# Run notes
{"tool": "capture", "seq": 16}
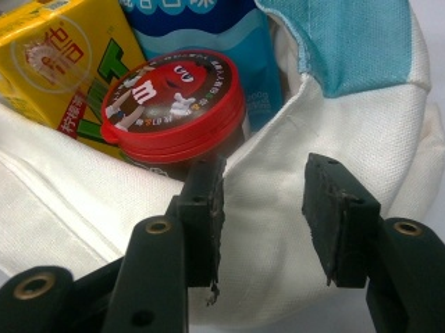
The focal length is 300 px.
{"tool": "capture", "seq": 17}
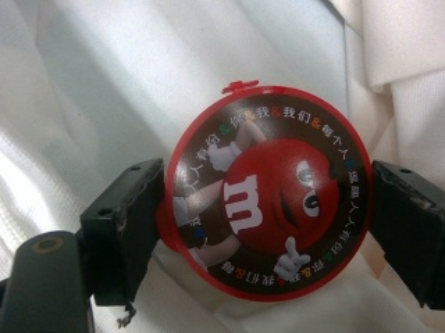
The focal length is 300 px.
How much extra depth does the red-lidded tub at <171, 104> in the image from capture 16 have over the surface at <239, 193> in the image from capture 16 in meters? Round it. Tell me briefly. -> It's 0.02 m farther away.
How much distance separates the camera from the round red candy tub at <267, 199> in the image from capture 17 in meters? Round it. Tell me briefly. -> Somewhere near 0.09 m.
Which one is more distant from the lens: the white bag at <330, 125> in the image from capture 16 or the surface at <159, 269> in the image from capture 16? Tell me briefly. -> the white bag at <330, 125> in the image from capture 16
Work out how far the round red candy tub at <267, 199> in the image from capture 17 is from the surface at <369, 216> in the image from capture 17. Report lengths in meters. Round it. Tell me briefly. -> That's roughly 0.03 m.
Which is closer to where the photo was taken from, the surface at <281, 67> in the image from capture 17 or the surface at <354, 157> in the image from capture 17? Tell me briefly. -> The surface at <354, 157> in the image from capture 17 is nearer the lens.
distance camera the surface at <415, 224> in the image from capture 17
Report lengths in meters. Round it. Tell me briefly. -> Approximately 0.07 m.
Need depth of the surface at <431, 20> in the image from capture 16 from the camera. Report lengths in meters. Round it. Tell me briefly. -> That's 0.26 m.
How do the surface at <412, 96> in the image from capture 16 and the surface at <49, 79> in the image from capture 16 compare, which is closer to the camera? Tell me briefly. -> The surface at <412, 96> in the image from capture 16 sits closer.
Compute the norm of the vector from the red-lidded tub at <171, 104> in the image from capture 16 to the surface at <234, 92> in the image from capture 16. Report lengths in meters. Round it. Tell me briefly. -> 0.03 m
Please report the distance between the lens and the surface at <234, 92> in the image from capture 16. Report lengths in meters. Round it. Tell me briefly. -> 0.13 m or so.
